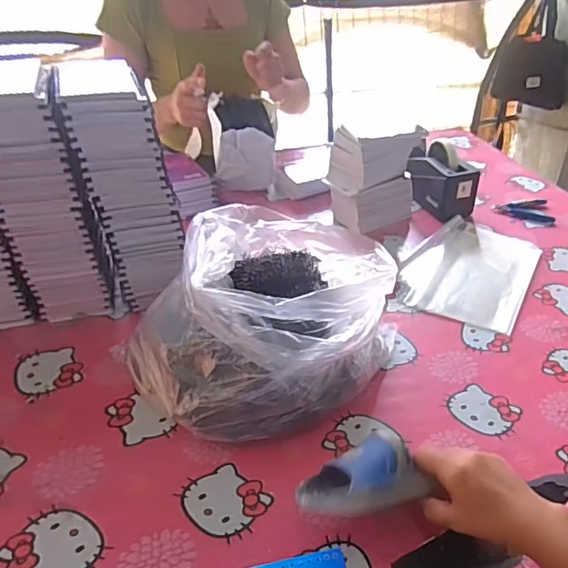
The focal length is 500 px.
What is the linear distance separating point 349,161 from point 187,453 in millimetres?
558

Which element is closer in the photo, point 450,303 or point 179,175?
point 450,303

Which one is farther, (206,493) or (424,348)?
(424,348)

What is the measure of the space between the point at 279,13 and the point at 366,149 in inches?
24.47

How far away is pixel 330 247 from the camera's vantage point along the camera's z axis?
0.72 meters

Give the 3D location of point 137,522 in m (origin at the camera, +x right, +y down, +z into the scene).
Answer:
(-0.139, 0.236, 0.491)

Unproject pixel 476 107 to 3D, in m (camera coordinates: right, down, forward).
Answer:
(0.796, -0.702, 2.068)

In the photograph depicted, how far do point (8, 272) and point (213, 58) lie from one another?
2.555 ft

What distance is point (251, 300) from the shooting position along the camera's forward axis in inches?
19.51

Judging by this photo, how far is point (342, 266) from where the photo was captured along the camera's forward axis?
2.080ft

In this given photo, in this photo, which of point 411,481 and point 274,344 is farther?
point 274,344

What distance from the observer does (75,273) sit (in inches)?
29.10

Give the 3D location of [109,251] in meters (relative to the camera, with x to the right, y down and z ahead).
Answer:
(-0.221, -0.033, 0.728)

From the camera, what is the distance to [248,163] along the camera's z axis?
1061mm

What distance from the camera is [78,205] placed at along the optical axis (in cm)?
69.2

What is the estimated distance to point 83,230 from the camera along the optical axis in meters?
0.71

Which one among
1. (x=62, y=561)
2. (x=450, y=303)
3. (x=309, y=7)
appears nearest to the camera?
(x=62, y=561)

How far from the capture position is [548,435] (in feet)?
1.75

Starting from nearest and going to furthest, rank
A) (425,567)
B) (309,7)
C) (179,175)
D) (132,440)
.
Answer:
(425,567), (132,440), (179,175), (309,7)

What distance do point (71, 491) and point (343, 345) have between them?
0.31 m

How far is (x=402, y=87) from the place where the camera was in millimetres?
1979

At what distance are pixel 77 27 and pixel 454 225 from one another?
134.7cm

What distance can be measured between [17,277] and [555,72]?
184.7cm
